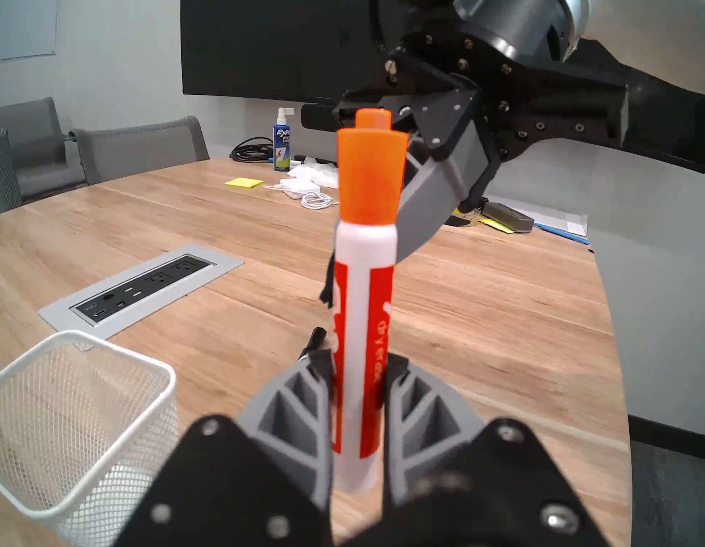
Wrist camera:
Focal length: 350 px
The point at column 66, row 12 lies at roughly 61.1 inches from the camera.
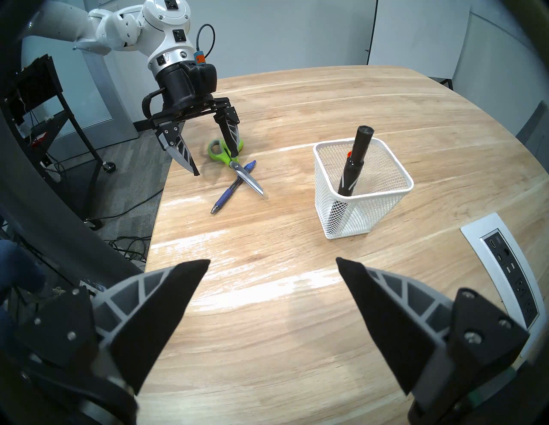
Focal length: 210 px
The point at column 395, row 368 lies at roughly 2.4 inches from the camera.
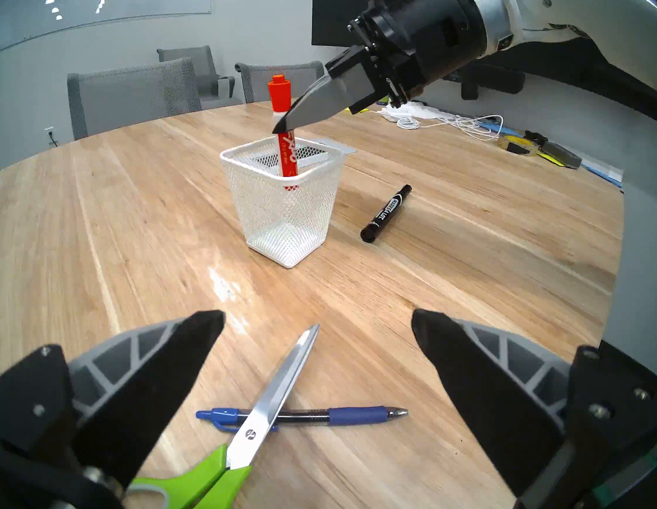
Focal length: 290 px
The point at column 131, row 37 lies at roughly 66.4 inches from the camera.
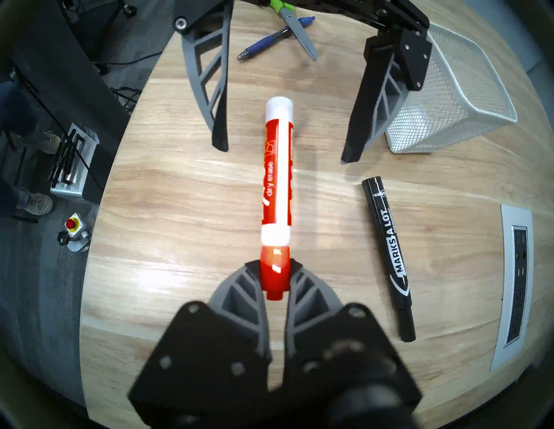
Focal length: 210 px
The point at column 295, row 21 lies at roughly 9.3 inches from the camera.
